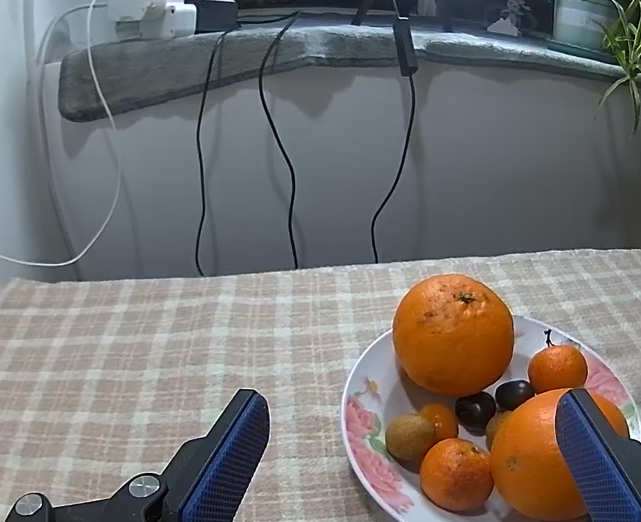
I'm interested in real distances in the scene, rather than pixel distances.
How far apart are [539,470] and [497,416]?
0.07 meters

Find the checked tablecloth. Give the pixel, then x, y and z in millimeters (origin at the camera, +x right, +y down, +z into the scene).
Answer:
(132,360), at (-143, 71, 306)

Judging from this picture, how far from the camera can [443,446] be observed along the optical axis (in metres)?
0.20

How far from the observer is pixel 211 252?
59.0 centimetres

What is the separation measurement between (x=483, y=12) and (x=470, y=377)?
1205mm

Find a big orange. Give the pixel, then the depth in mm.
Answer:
[452,335], 225 mm

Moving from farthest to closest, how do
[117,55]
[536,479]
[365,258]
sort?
[365,258] > [117,55] > [536,479]

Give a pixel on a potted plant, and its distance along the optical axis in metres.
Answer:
(594, 6), 0.470 metres

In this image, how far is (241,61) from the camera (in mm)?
455

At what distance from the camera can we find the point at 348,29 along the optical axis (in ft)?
1.49

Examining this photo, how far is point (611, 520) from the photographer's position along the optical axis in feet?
0.21

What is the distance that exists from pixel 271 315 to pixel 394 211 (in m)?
0.29

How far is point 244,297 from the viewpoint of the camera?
0.37m

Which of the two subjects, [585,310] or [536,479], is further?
[585,310]

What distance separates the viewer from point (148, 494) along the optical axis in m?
0.07

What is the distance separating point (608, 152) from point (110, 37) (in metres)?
0.72

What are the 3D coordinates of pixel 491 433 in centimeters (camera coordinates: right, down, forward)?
(9.2, 9.7, 22.1)

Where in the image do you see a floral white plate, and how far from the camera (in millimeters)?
(370,396), 246 millimeters

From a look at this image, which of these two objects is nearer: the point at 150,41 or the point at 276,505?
the point at 276,505

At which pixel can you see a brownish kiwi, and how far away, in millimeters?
(409, 436), 211 millimeters

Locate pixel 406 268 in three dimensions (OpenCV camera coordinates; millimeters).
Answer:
(78, 7, 400)

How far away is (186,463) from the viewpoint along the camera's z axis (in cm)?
8.1
